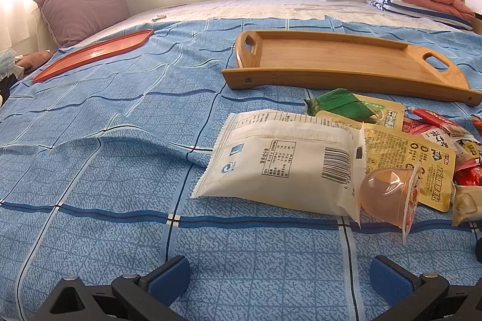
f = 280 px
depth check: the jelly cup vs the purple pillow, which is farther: the purple pillow
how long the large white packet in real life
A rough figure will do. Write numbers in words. four inches
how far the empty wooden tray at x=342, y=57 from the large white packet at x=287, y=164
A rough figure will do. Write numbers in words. thirteen inches
